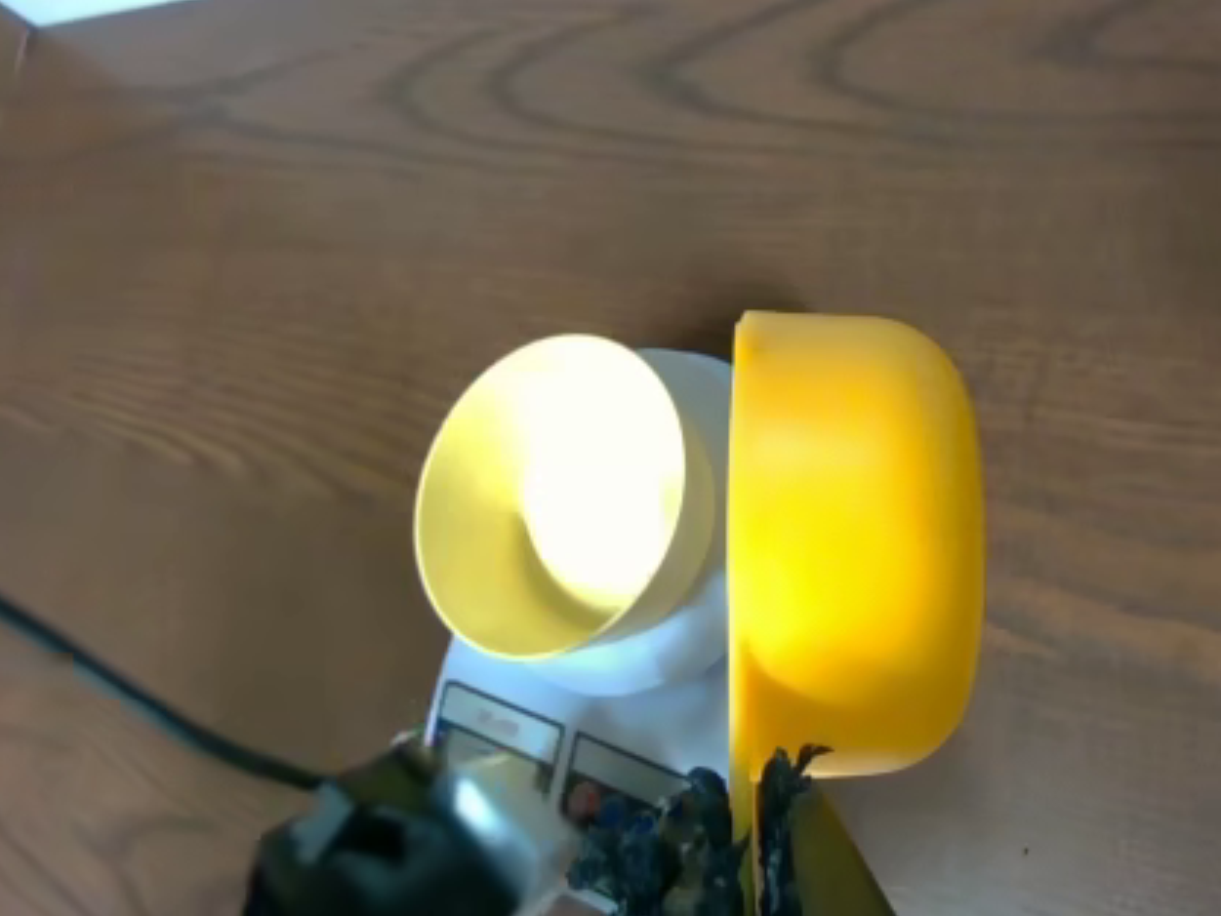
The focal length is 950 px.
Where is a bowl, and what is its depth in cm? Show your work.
Pixel: (563, 525)
Endpoints: (515, 351), (601, 637)
Apparent span = sqrt((601 - 515)^2 + (637 - 351)^2) = 299 px
Actual span: about 11.3 cm
Distance = focal length * actual span / apparent span = 950 * 11.3 / 299 = 35.9 cm
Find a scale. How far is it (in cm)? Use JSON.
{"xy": [607, 712], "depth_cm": 37.4}
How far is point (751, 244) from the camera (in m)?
0.43
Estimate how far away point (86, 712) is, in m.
0.56
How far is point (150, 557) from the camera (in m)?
0.57
